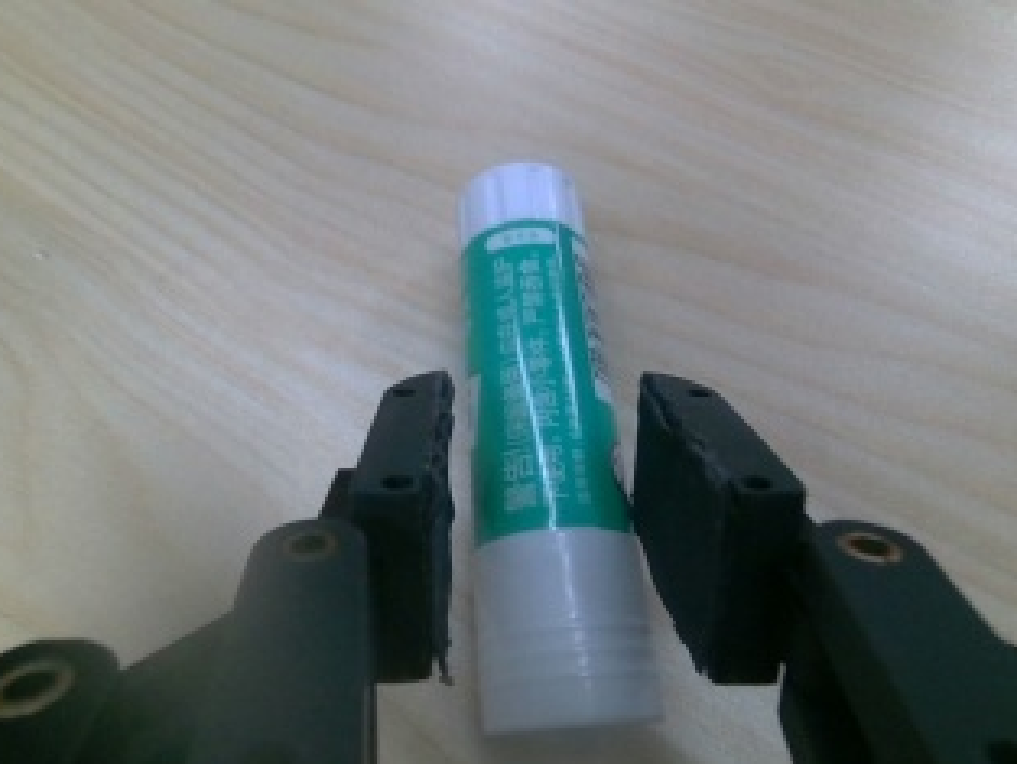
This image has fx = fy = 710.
For the green glue stick, the width is 2 centimetres.
The scene depth at the green glue stick is 8 centimetres.
